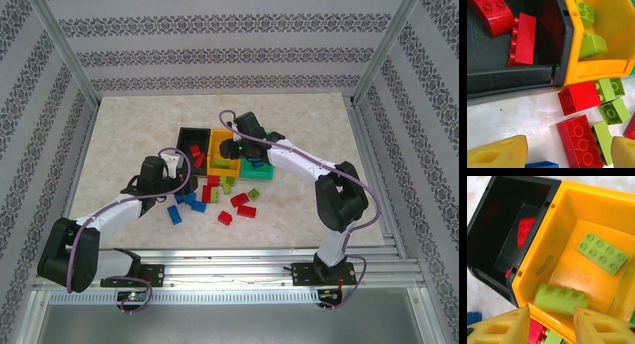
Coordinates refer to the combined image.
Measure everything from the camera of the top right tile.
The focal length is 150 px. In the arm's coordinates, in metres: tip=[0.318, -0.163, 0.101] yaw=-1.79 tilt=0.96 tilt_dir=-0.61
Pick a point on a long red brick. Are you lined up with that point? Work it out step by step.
Long red brick: at (582, 144)
Going straight down, the gripper lands at: (530, 146)
Gap right in the picture ~ 0.056 m
Gap up in the picture ~ 0.003 m
Picture right, in the arm's axes = (cos(yaw), sin(yaw)) = (cos(-1.79), sin(-1.79)) = (-0.217, -0.976)
Picture up, in the arm's axes = (-sin(yaw), cos(yaw)) = (0.976, -0.217)
Move = gap right * picture right + gap up * picture up = 0.056 * (-0.217, -0.976) + 0.003 * (0.976, -0.217) = (-0.009, -0.055) m
New position = tip + move = (0.318, -0.163) + (-0.009, -0.055) = (0.309, -0.218) m
Distance to move = sqrt((-0.009)**2 + (-0.055)**2) = 0.056 m
Lined up (within 0.02 m)? 0.056 >= 0.02, so no
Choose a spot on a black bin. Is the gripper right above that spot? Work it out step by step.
Black bin: at (494, 79)
Going straight down, the gripper lands at: (530, 146)
Gap right in the picture ~ -0.049 m
Gap up in the picture ~ 0.053 m
Picture right, in the arm's axes = (cos(yaw), sin(yaw)) = (cos(-1.79), sin(-1.79)) = (-0.217, -0.976)
Picture up, in the arm's axes = (-sin(yaw), cos(yaw)) = (0.976, -0.217)
Move = gap right * picture right + gap up * picture up = -0.049 * (-0.217, -0.976) + 0.053 * (0.976, -0.217) = (0.062, 0.036) m
New position = tip + move = (0.318, -0.163) + (0.062, 0.036) = (0.380, -0.127) m
Distance to move = sqrt(0.062**2 + 0.036**2) = 0.072 m
Lined up (within 0.02 m)? 0.072 >= 0.02, so no
